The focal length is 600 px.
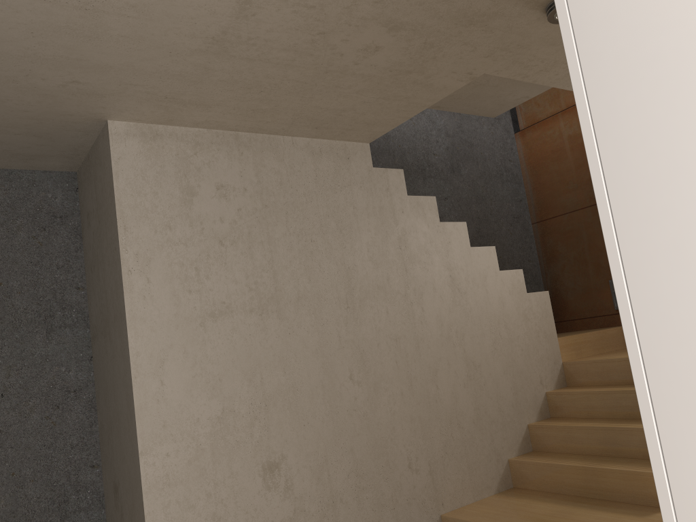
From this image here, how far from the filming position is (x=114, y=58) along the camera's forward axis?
2.40m

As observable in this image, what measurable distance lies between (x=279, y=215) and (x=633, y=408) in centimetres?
251

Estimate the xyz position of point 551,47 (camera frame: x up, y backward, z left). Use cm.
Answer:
(102, -287, -97)

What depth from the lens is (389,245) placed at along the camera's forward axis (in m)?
3.79

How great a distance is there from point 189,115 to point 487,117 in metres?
3.58

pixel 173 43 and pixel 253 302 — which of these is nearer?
pixel 173 43

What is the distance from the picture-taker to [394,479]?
3463mm

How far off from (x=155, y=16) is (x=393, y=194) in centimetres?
204

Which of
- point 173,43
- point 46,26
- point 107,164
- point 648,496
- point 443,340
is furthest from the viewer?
point 443,340

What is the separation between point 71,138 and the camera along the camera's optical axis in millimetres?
3103

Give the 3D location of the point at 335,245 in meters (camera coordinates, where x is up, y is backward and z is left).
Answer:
(0.09, -3.56, 0.07)

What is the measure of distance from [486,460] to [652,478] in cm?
101

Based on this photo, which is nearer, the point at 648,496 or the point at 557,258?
the point at 648,496

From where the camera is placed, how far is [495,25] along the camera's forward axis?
2581 millimetres

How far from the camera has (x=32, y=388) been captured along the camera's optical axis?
325cm

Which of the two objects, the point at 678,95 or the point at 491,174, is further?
the point at 491,174

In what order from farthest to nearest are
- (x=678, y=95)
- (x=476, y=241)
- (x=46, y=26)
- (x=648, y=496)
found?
1. (x=476, y=241)
2. (x=648, y=496)
3. (x=46, y=26)
4. (x=678, y=95)

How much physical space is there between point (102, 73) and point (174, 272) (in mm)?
976

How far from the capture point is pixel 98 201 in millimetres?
3179

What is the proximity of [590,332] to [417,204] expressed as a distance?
1.93m

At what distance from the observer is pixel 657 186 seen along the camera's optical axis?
2.78 feet

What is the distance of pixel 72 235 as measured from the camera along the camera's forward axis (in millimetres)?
3512

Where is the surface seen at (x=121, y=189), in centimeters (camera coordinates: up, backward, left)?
(35, -292, 110)
